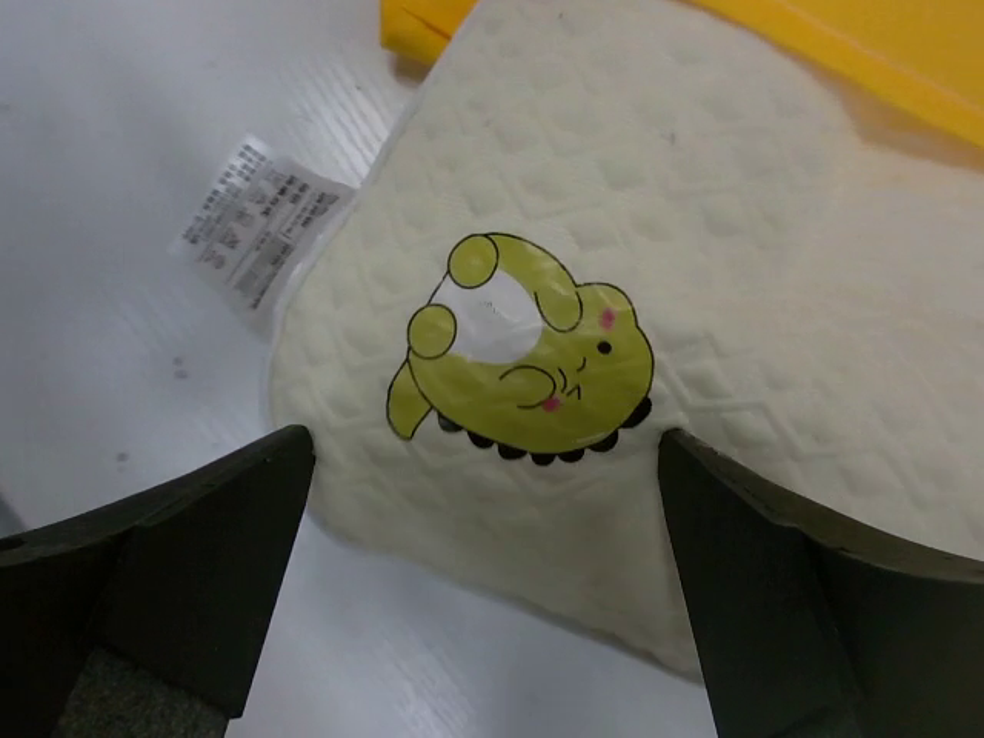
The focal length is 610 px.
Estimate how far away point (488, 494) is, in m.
0.143
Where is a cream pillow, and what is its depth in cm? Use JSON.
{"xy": [769, 231], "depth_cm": 14.6}
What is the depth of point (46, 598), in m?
0.065
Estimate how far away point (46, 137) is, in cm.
22.2
